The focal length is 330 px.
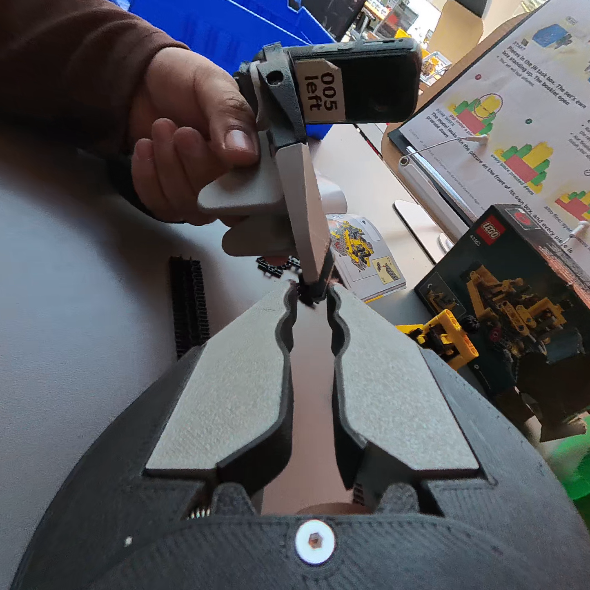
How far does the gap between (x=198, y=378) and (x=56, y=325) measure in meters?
0.131

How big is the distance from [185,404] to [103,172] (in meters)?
0.248

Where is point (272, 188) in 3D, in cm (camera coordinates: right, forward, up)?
(-1.0, 16.0, 4.9)

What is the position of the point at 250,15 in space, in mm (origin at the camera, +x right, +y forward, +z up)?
(-42, 355, 277)

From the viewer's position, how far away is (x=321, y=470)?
7.26 inches

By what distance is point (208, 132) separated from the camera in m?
0.206

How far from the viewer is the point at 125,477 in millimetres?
62

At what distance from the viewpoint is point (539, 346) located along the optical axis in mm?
258

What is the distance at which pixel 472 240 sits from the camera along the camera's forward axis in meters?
0.303

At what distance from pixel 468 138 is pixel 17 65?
0.403 metres

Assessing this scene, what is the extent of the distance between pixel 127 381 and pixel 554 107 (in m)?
0.481

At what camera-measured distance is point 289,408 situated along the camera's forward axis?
77 millimetres

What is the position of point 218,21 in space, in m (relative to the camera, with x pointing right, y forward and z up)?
(-0.073, 0.350, 0.266)

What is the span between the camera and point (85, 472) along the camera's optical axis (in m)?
0.063

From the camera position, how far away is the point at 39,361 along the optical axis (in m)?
0.160

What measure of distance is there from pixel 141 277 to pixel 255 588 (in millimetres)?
202

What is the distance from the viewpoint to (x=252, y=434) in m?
0.069
